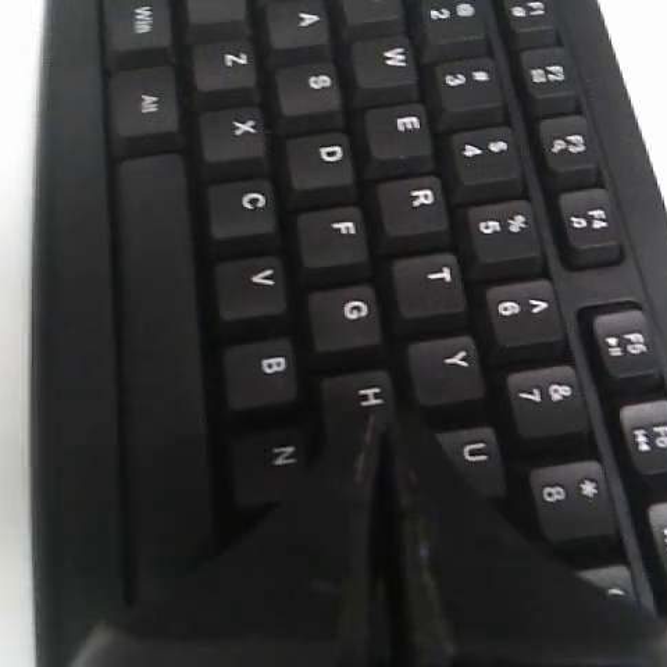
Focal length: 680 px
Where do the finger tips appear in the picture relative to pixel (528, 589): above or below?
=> Above
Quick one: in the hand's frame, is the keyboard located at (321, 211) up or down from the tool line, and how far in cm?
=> Up: 4.0 centimeters
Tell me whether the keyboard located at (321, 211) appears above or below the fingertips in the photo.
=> Above
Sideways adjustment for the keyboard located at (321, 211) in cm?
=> Left: 1.3 centimeters
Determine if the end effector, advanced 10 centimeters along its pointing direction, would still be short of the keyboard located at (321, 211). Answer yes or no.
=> No
